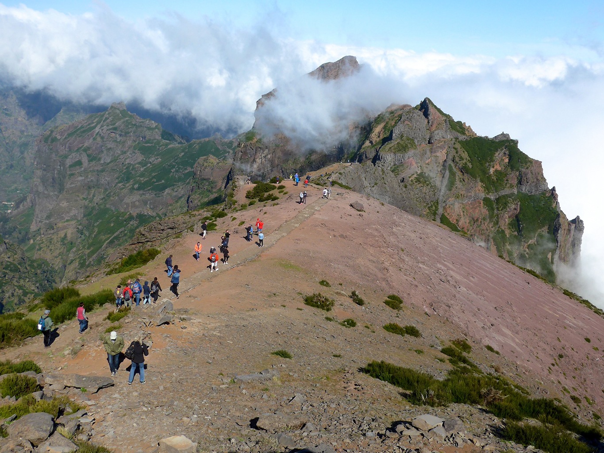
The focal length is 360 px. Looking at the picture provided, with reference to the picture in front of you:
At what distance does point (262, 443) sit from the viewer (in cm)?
1132

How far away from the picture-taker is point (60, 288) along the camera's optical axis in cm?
3389

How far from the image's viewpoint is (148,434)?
38.3 ft

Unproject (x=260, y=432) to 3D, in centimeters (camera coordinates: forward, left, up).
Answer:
(1209, 141, -697)

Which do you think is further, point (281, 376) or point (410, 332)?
point (410, 332)

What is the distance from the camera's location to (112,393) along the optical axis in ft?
46.7

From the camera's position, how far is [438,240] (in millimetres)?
62235

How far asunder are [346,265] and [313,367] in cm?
2049

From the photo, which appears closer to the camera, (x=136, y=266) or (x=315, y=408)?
(x=315, y=408)

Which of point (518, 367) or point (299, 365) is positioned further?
point (518, 367)

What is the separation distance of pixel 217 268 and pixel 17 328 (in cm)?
1516

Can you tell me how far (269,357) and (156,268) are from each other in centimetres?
1940

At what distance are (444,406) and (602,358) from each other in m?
48.0

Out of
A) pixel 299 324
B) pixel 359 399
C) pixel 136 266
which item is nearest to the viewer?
pixel 359 399

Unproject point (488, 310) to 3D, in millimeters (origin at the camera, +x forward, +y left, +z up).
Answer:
(44233, -23095, -10441)

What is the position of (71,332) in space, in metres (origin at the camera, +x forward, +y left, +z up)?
(23.18, 14.93, -6.84)

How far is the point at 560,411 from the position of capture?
1793cm

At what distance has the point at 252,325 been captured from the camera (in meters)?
23.2

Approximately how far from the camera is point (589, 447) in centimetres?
1347

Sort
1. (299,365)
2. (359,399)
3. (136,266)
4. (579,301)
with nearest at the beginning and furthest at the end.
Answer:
(359,399) → (299,365) → (136,266) → (579,301)

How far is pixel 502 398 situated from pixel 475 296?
31607 millimetres

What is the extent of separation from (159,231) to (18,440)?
70638 millimetres

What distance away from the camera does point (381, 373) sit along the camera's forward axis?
18870mm
